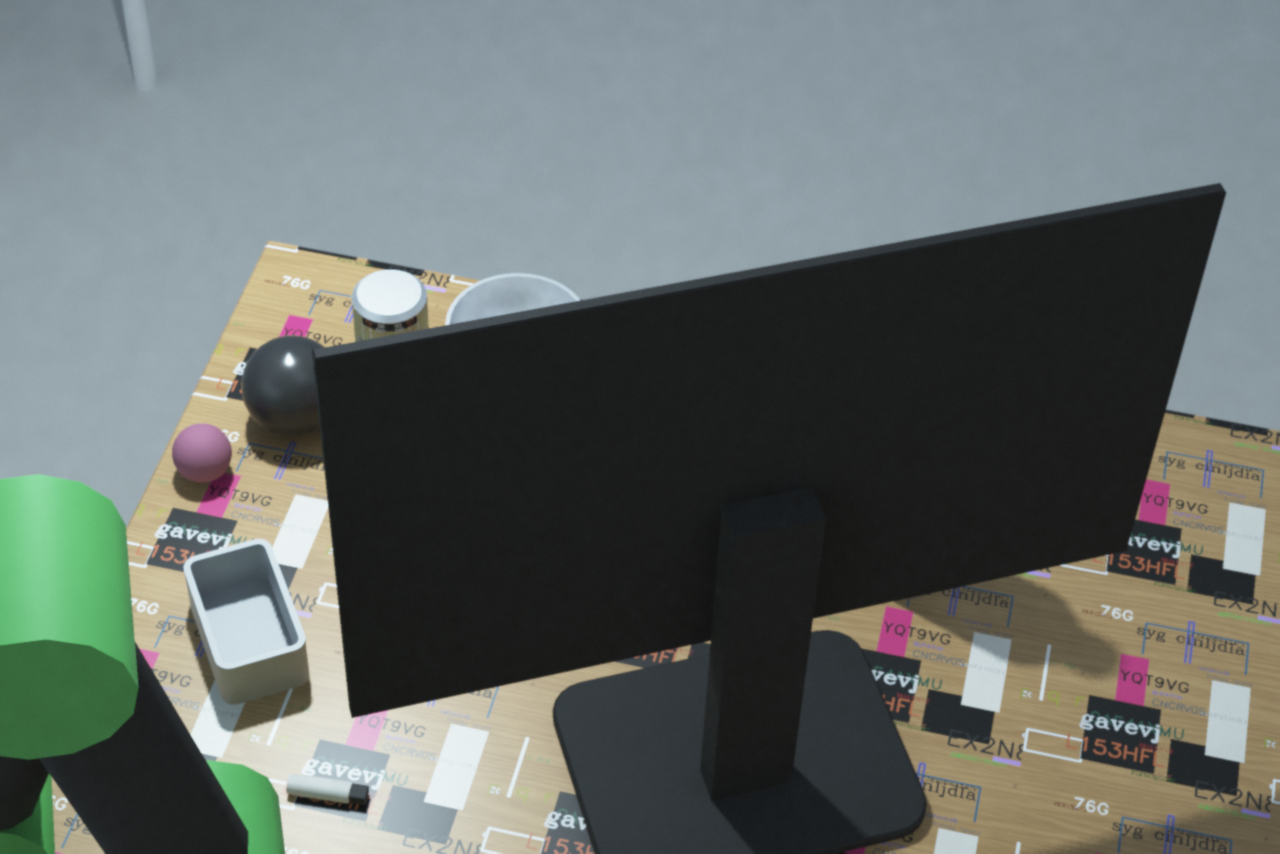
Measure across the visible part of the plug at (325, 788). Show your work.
True size: about 5.2 cm
Opposite edges: (287, 783), (367, 795)
Size in pixels = sqrt((367 - 287)^2 + (795 - 783)^2) = 81 px
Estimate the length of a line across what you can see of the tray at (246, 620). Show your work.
True size: about 6.7 cm
Opposite edges: (201, 636), (293, 605)
Size in pixels = sqrt((293 - 201)^2 + (636 - 605)^2) = 97 px
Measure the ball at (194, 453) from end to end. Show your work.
True size: about 4.2 cm
Opposite edges: (172, 453), (231, 453)
Size in pixels = 231 - 172 = 59 px
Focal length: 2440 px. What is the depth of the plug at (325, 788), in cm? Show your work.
Distance = focal length * true size / size in pixels = 2440 * 5.2 / 81 = 156.6 cm
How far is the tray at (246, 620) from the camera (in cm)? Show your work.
Distance = focal length * true size / size in pixels = 2440 * 6.7 / 97 = 168.5 cm
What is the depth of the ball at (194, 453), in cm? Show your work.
Distance = focal length * true size / size in pixels = 2440 * 4.2 / 59 = 173.7 cm
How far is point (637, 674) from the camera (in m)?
1.657
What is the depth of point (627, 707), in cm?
163.9
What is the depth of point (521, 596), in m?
1.418
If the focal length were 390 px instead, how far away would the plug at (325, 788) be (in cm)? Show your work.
Distance = focal length * true size / size in pixels = 390 * 5.2 / 81 = 25.0 cm
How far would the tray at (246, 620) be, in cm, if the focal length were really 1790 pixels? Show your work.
Distance = focal length * true size / size in pixels = 1790 * 6.7 / 97 = 123.6 cm
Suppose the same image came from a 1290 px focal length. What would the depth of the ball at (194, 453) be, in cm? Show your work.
Distance = focal length * true size / size in pixels = 1290 * 4.2 / 59 = 91.8 cm
